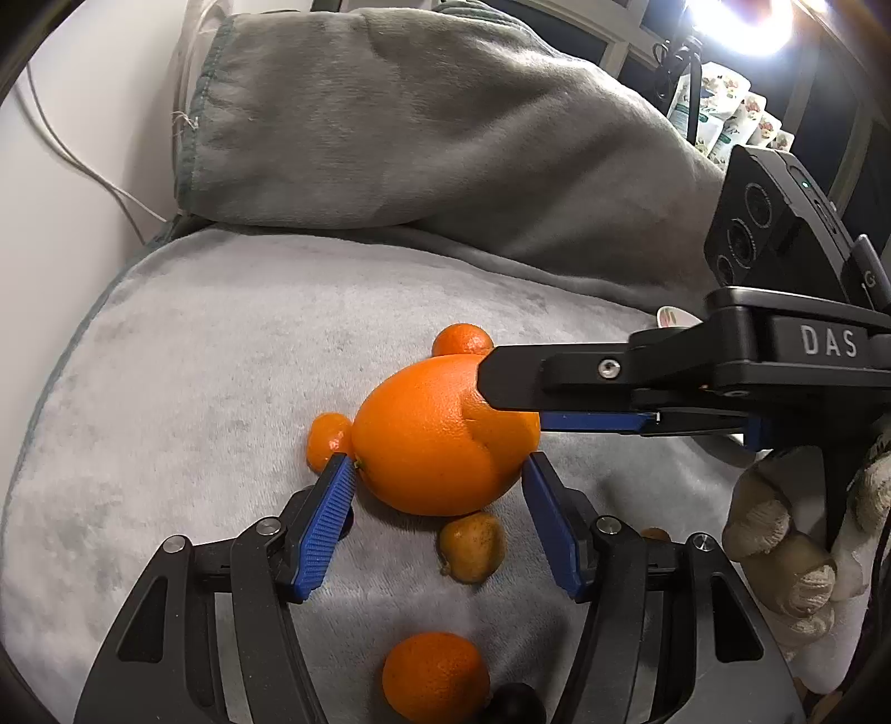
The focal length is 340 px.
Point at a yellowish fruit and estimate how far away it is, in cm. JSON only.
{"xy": [471, 544], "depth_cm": 11.8}
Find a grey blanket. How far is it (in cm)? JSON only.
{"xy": [508, 157], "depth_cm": 21.5}
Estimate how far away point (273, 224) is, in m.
0.237
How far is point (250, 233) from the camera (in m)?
0.236
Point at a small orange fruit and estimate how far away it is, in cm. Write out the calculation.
Position in the image: (459, 338)
Edge pixels: (434, 340), (491, 338)
Size in pixels = √((491 − 434)² + (340 − 338)²) = 57 px
Real size ≈ 2.9 cm
Distance = focal length × real size / size in pixels = 340 × 2.9 / 57 = 17.3 cm
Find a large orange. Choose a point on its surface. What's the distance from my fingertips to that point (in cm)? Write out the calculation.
Where the fingertips would meet: pixel (438, 459), depth ≈ 13.1 cm
Large orange: pixel (434, 451), depth ≈ 10.6 cm
Forward = object depth − fingertip depth = 10.6 − 13.1 = -2.5 cm
Right of the fingertips ≈ -0.1 cm
Down from the fingertips ≈ -0.9 cm
Distance = √(forward² + right² + down²) = √((-2.5)² + (-0.1)² + (-0.9)²) = 2.7 cm
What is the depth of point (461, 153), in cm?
21.4
